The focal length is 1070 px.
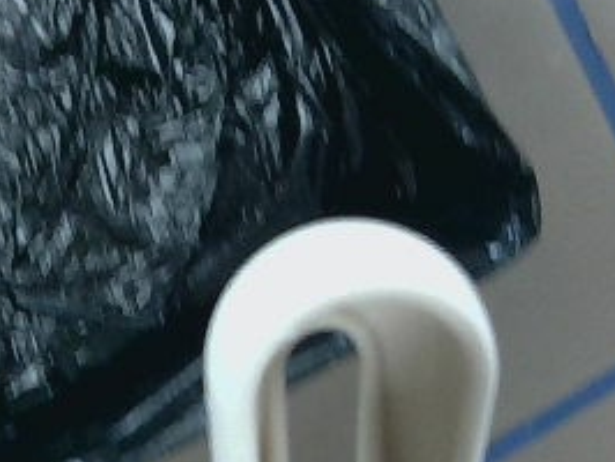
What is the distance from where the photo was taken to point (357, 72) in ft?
1.292

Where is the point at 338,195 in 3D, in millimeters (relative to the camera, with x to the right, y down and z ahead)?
(12, -14, 411)

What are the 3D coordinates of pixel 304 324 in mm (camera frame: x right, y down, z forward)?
(0, 11, 121)

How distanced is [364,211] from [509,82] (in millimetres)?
78

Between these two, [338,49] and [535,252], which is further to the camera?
[535,252]

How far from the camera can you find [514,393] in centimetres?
43.5

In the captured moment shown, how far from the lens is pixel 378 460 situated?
144 millimetres

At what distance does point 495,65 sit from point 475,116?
0.073m

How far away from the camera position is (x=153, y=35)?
0.400 m

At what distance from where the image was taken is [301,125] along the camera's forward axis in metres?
0.407

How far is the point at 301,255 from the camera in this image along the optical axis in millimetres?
123

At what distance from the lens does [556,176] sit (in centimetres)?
43.4

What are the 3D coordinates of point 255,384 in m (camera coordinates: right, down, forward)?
(-0.006, 0.018, 0.124)

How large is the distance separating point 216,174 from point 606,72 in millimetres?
161

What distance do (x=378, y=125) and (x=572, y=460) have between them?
16.3 cm

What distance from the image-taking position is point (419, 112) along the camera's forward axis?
378mm

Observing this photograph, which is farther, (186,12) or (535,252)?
(535,252)

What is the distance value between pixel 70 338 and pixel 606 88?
23.2 cm

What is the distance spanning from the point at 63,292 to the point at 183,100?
85 mm

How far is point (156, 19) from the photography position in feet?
1.313
